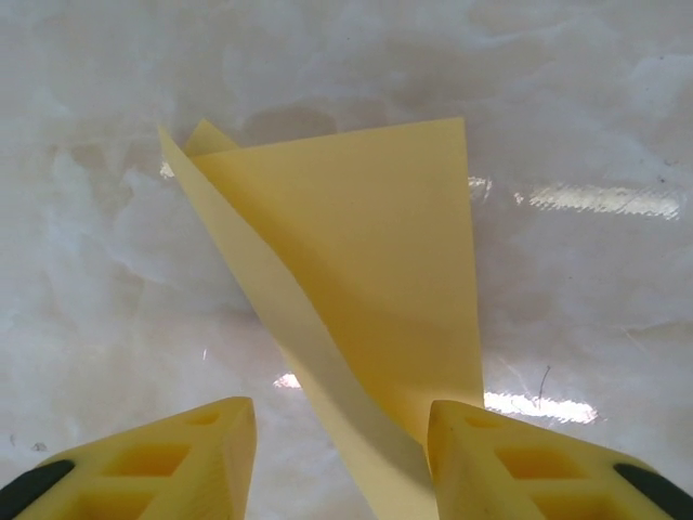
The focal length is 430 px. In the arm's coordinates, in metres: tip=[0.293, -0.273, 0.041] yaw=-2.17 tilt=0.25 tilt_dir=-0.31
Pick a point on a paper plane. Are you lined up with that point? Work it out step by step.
Paper plane: at (368, 260)
Spot straight below the gripper: (349, 368)
Offset right in the image ≈ 0.004 m
Offset up in the image ≈ 0.031 m
Image right, in the arm's axes = (cos(yaw), sin(yaw)) = (cos(-2.17), sin(-2.17)) = (-0.564, -0.826)
Image up, in the arm's axes = (-sin(yaw), cos(yaw)) = (0.826, -0.564)
Move = offset right × image right + offset up × image up = 0.004 × (-0.564, -0.826) + 0.031 × (0.826, -0.564) = (0.023, -0.021) m
New position = tip + move = (0.293, -0.273) + (0.023, -0.021) = (0.316, -0.294) m
Length of the move = √(0.023² + (-0.021)²) = 0.031 m
Lined up (within 0.02 m)? 0.031 ≥ 0.02, so no
